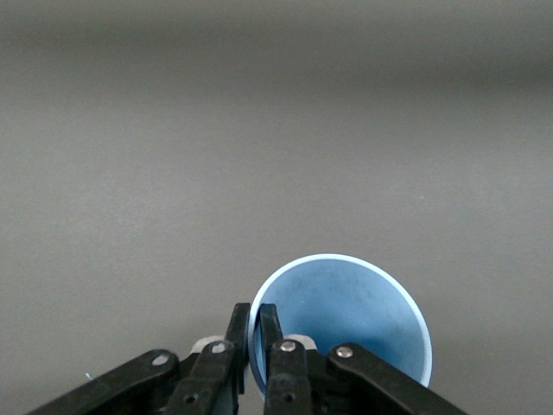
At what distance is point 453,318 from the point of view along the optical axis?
32.3 cm

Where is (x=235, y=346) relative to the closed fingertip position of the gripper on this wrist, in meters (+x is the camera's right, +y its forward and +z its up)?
(-0.006, -0.040, 0.012)

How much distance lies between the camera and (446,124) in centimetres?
36.1

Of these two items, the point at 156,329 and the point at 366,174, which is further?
the point at 366,174

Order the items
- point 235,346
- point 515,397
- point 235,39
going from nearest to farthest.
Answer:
point 235,346 < point 515,397 < point 235,39

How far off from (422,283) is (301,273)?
206mm

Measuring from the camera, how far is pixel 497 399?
309mm

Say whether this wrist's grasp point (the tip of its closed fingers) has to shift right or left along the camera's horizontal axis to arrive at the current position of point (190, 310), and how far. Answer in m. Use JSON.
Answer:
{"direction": "left", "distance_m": 0.074}

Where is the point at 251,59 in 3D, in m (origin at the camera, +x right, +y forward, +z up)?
(-0.030, 0.371, 0.169)

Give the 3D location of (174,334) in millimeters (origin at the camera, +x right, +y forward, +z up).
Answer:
(-99, 314, -116)

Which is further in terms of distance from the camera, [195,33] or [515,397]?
[195,33]

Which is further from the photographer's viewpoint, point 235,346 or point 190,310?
point 190,310

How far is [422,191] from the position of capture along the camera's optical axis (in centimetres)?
34.7

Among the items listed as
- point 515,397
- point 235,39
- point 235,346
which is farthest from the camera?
point 235,39

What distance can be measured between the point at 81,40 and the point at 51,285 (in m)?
0.27

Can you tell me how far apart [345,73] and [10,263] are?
1.292ft

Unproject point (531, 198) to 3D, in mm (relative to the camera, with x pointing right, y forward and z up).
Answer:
(265, 348, 13)

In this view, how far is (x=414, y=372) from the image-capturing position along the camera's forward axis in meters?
0.14

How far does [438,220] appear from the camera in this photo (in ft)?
1.12

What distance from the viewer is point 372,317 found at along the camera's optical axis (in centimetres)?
17.4

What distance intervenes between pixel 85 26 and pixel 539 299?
0.56 metres

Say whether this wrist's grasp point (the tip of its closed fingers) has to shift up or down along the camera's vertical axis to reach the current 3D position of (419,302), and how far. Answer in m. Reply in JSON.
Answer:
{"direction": "down", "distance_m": 0.026}

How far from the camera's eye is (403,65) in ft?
1.23

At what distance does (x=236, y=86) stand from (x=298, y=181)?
126mm

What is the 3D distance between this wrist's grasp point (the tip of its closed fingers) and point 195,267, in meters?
0.18

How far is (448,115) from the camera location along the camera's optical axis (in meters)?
0.36

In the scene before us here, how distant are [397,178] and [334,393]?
280 mm
